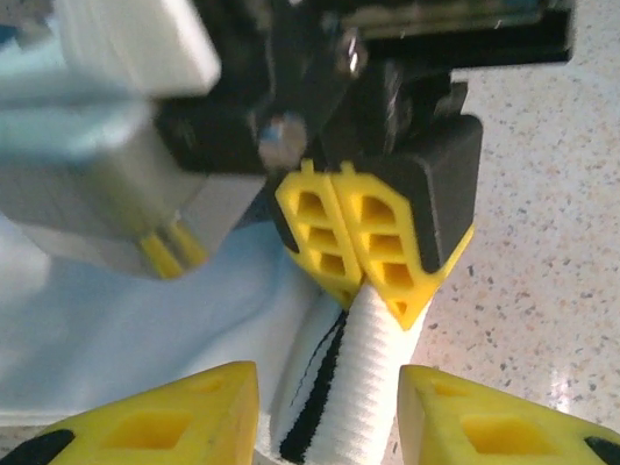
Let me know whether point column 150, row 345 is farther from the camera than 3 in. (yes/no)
yes

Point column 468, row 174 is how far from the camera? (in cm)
12.8 cm

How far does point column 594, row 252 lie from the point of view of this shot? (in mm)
208 mm

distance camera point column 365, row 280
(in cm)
14.1 cm

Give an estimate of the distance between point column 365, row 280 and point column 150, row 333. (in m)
0.089 m

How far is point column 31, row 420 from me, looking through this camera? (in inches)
6.1 in

